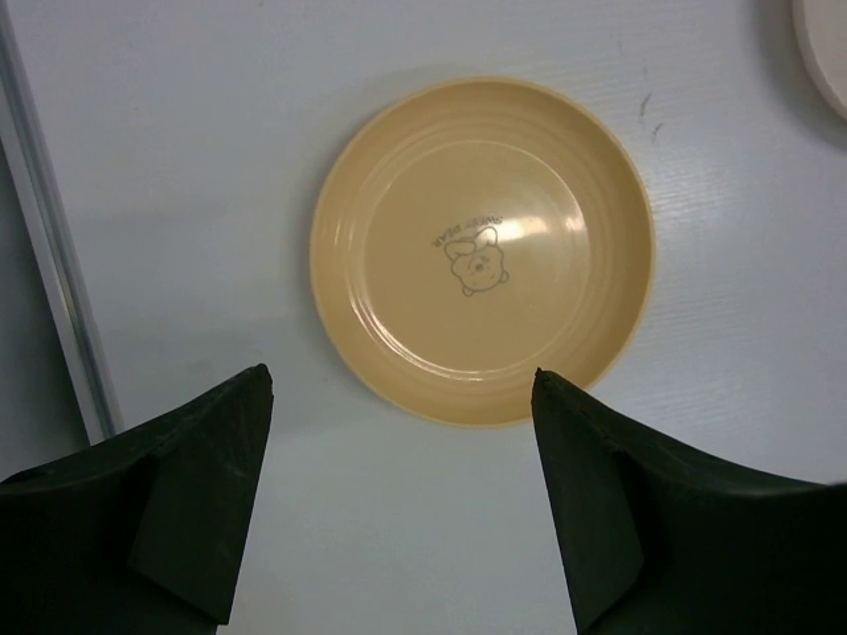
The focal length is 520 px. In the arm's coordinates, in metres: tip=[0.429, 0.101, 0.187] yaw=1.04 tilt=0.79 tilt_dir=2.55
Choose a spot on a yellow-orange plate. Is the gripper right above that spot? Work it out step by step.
Yellow-orange plate: at (481, 254)
Where the gripper would land: (400, 325)
Offset right in the image ≈ 0.049 m
Offset up in the image ≈ 0.041 m
Image right, in the arm's axes = (cos(yaw), sin(yaw)) = (cos(1.04), sin(1.04)) = (0.506, 0.862)
Image up, in the arm's axes = (-sin(yaw), cos(yaw)) = (-0.862, 0.506)
Move = offset right * image right + offset up * image up = 0.049 * (0.506, 0.862) + 0.041 * (-0.862, 0.506) = (-0.011, 0.063) m
Target = tip + move = (0.429, 0.101) + (-0.011, 0.063) = (0.418, 0.164) m
Distance to move = sqrt((-0.011)^2 + 0.063^2) = 0.064 m
Lined up (within 0.02 m)? 0.064 >= 0.02, so no
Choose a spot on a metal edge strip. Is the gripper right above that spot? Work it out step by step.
Metal edge strip: at (28, 158)
Where the gripper would land: (400, 325)
Offset right in the image ≈ -0.207 m
Offset up in the image ≈ 0.098 m
Image right, in the arm's axes = (cos(yaw), sin(yaw)) = (cos(1.04), sin(1.04)) = (0.506, 0.862)
Image up, in the arm's axes = (-sin(yaw), cos(yaw)) = (-0.862, 0.506)
Move = offset right * image right + offset up * image up = -0.207 * (0.506, 0.862) + 0.098 * (-0.862, 0.506) = (-0.189, -0.129) m
Target = tip + move = (0.429, 0.101) + (-0.189, -0.129) = (0.240, -0.028) m
Distance to move = sqrt((-0.189)^2 + (-0.129)^2) = 0.229 m
Lined up (within 0.02 m)? 0.229 >= 0.02, so no
